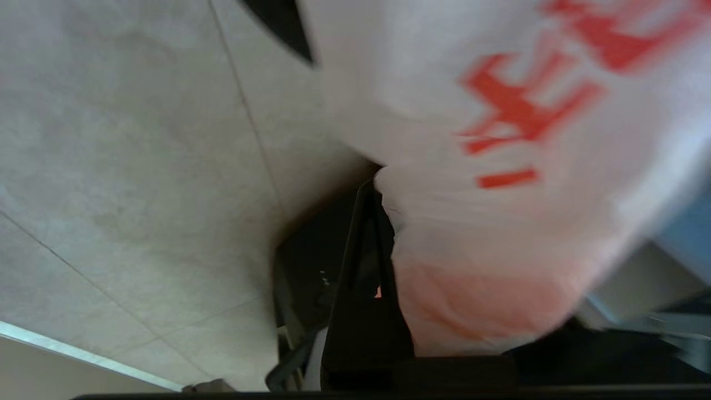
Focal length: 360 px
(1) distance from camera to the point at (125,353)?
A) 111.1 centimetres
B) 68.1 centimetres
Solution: B
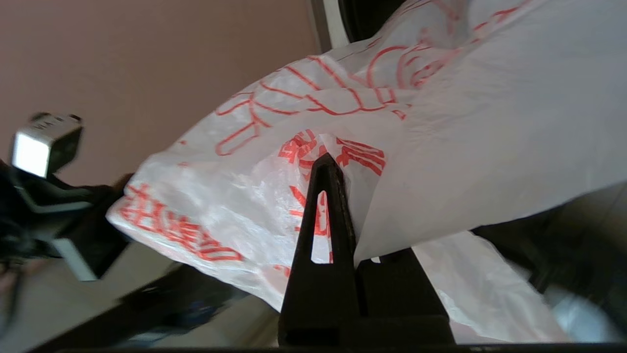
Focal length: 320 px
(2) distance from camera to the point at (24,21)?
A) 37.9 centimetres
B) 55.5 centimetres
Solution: A
